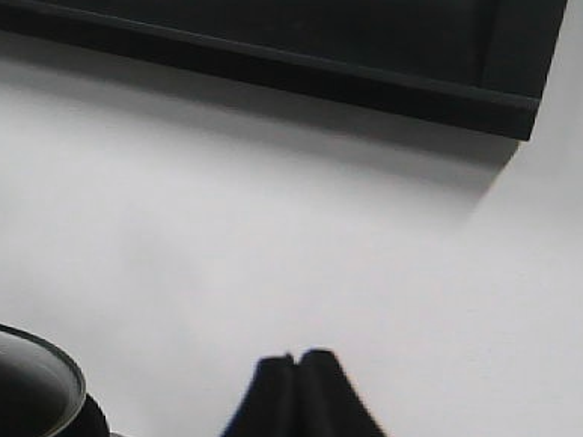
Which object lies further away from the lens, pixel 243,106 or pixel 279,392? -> Pixel 243,106.
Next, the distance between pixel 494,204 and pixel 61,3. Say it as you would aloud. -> Thirty-three centimetres.
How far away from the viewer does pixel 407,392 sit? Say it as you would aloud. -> Fifty-three centimetres.
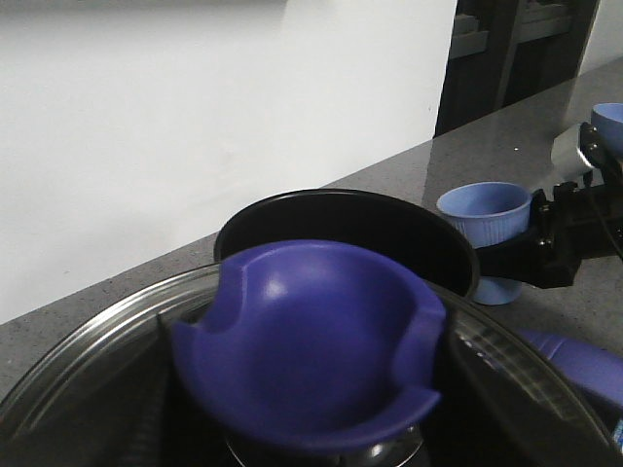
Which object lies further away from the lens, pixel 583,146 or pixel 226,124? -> Pixel 226,124.
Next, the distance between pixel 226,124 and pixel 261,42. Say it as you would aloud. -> Ten centimetres.
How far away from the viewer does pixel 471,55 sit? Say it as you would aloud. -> One hundred forty-two centimetres.
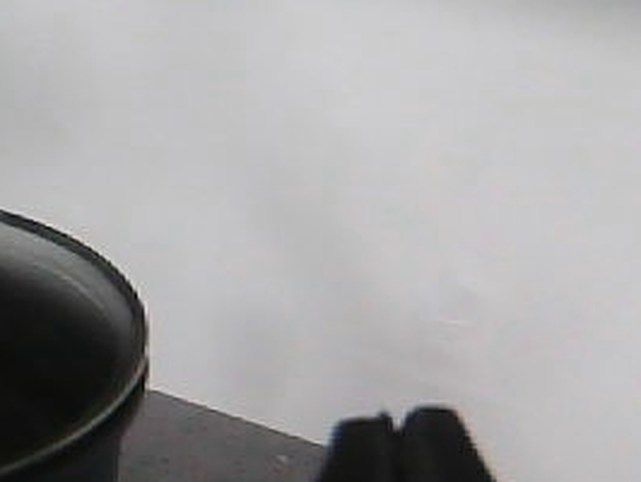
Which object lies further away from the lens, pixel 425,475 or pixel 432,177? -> Pixel 432,177.
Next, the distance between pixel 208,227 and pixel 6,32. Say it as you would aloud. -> Fourteen centimetres.
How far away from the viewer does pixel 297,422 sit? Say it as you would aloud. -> Fifty-nine centimetres.
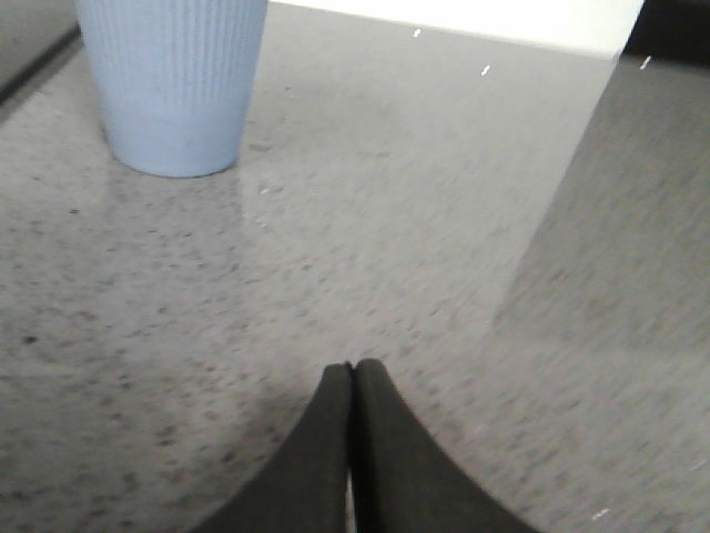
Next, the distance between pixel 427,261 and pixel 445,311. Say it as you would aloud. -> Three centimetres.
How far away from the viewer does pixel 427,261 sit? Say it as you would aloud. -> Twenty-two centimetres.
